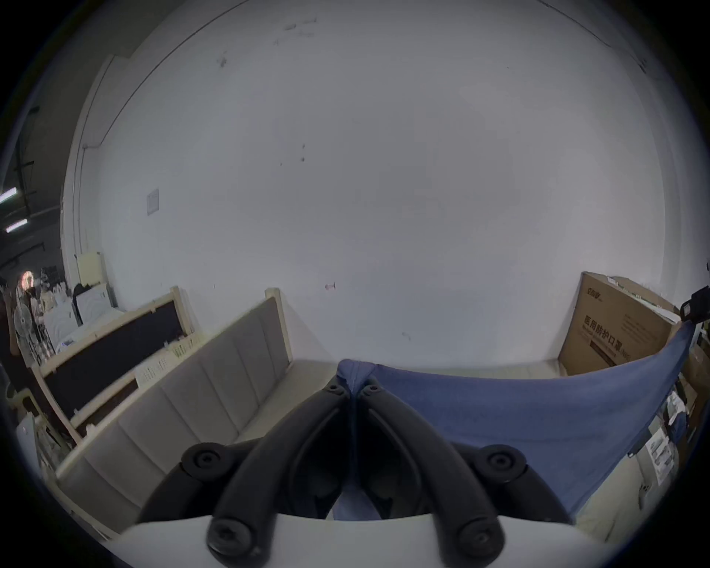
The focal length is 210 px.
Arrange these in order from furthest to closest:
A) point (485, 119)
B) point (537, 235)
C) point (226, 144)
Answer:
1. point (226, 144)
2. point (537, 235)
3. point (485, 119)

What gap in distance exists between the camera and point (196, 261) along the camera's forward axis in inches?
40.69

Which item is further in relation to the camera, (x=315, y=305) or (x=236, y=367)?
(x=315, y=305)

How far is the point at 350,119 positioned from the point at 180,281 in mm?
1420

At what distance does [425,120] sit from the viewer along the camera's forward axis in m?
0.617

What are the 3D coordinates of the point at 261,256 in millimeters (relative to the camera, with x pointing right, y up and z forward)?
(-446, 137, 926)

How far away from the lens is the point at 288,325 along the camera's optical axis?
1008 millimetres

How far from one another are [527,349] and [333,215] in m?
1.118

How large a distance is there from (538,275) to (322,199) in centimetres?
98.5

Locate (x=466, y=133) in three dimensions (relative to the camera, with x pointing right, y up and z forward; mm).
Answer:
(426, 583, 595)

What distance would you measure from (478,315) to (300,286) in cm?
79.8

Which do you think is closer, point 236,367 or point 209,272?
point 236,367

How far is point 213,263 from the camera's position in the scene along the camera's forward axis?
39.57 inches

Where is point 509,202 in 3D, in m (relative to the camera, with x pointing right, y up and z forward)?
(0.604, 0.325, 0.638)

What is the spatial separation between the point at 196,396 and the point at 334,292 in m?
0.664

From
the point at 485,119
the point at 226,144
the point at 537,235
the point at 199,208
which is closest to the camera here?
the point at 485,119

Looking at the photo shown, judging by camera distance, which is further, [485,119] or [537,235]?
[537,235]

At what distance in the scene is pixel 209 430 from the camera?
0.446 meters

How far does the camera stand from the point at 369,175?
2.405ft

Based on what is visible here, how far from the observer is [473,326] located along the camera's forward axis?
0.820 m

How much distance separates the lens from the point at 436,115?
1.962 feet

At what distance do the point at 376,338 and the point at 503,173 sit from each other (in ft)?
2.920

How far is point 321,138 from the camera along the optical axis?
71.5cm
